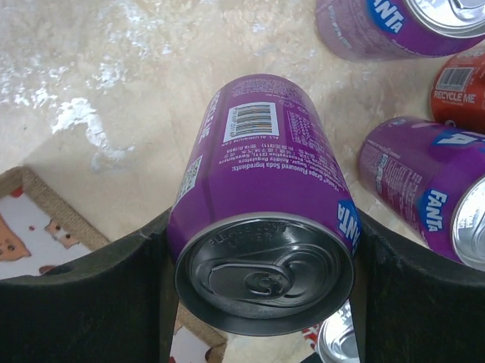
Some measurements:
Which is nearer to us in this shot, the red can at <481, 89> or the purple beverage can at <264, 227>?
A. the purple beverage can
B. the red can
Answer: A.
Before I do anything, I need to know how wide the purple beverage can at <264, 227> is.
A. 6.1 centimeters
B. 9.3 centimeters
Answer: A.
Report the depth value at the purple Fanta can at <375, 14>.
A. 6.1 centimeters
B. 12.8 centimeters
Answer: B.
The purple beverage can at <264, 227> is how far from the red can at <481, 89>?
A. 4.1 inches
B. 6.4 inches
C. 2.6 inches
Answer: B.
